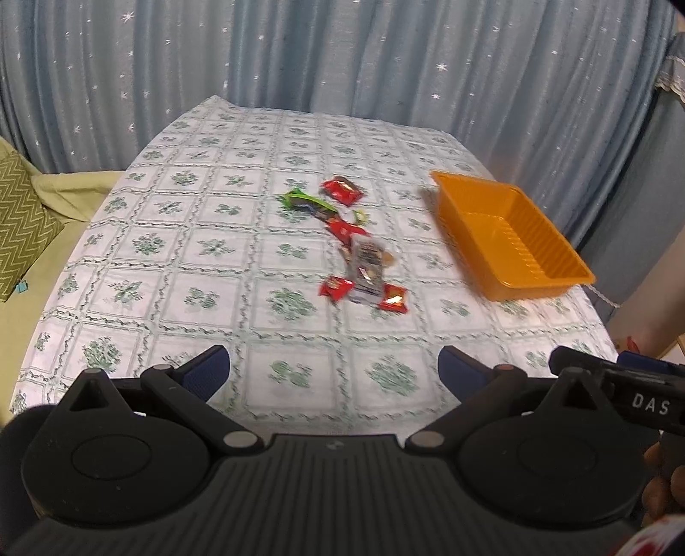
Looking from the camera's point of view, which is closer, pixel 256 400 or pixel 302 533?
pixel 302 533

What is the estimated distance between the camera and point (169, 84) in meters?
0.769

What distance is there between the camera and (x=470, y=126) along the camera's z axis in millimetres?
1004

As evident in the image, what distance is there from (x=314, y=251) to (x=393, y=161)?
14.36 inches

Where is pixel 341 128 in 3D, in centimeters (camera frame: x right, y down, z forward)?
(1.9, -37.6, 78.7)

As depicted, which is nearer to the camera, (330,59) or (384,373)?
(384,373)

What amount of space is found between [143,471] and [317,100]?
0.976 metres

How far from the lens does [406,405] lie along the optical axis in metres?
0.284

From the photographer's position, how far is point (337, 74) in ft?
2.614

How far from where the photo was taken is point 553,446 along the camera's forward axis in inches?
1.90

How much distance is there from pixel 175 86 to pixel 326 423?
100.1 cm

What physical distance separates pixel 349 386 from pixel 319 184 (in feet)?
1.206

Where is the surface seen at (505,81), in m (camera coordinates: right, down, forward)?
(0.602, -0.664, 0.861)

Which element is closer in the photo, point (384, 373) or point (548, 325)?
point (384, 373)

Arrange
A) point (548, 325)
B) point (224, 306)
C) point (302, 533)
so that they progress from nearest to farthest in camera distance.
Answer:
point (302, 533) < point (224, 306) < point (548, 325)

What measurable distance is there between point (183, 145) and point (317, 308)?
496 millimetres

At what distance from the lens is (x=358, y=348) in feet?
1.069

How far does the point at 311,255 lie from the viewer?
418 mm

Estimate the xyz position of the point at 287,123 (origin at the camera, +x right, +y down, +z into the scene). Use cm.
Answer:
(-12.1, -38.0, 75.8)

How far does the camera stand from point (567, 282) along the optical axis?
359 millimetres

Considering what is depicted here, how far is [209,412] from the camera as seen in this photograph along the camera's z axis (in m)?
0.069

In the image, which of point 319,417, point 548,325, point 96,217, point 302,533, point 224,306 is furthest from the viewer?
point 96,217

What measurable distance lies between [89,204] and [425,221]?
1068 millimetres
